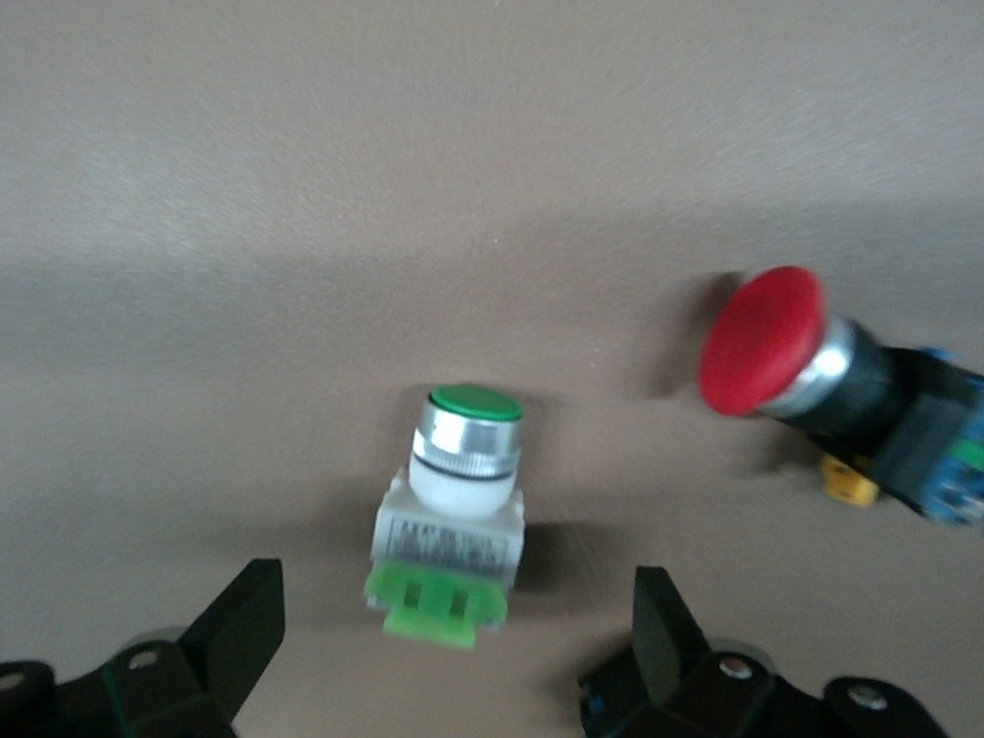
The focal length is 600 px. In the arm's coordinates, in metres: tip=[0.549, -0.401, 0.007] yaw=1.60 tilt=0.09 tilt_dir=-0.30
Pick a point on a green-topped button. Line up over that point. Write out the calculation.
Green-topped button: pixel (469, 400)
Where the gripper would land: (459, 600)
Gap right in the picture ≈ 0.006 m
Gap up in the picture ≈ 0.057 m
Picture right, in the arm's axes = (cos(yaw), sin(yaw)) = (cos(1.60), sin(1.60)) = (-0.029, 1.000)
Picture up, in the arm's axes = (-sin(yaw), cos(yaw)) = (-1.000, -0.029)
Move = gap right × picture right + gap up × picture up = 0.006 × (-0.029, 1.000) + 0.057 × (-1.000, -0.029) = (-0.057, 0.004) m
Target = tip + move = (0.549, -0.401) + (-0.057, 0.004) = (0.492, -0.397) m
Length of the move = √((-0.057)² + 0.004²) = 0.057 m
Lined up before moving (within 0.02 m)? 0.057 ≥ 0.02, so no
